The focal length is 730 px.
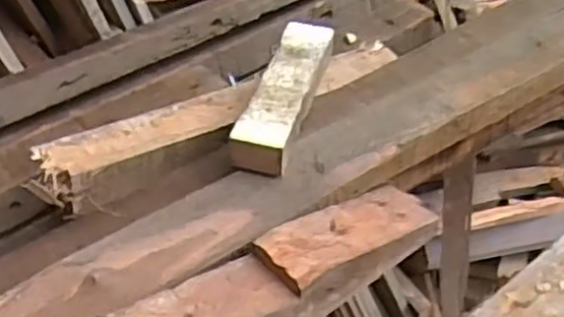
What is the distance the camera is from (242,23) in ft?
2.461

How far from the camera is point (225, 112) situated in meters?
0.650

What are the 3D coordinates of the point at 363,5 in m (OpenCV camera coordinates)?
(0.090, -0.169, 0.820)

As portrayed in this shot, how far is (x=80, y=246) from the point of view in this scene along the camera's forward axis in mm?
580

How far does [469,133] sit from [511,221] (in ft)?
2.299

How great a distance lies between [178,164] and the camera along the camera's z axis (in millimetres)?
630

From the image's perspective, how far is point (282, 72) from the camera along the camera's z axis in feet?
2.151

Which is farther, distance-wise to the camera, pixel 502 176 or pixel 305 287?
pixel 502 176

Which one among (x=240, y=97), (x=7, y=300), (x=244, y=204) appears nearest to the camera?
(x=7, y=300)

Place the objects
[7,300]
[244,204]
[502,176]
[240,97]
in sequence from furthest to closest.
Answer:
1. [502,176]
2. [240,97]
3. [244,204]
4. [7,300]

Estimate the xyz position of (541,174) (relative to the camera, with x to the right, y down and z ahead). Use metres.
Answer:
(0.552, 0.035, 1.570)

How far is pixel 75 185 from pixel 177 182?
0.093m

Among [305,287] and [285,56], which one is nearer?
[305,287]

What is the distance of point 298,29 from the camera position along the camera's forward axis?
0.713 metres

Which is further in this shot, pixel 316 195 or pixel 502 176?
pixel 502 176

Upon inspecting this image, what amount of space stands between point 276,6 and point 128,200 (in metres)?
0.273

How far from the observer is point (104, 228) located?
0.585m

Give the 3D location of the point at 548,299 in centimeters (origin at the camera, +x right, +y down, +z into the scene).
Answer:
(16.4, 8.7, 45.1)

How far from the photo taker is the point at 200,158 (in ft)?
2.098

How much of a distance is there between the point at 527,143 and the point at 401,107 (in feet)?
3.037

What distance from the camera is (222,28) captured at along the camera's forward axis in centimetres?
74.0

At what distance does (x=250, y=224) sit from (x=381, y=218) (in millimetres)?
111

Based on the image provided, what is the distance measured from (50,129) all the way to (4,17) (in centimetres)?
21.4
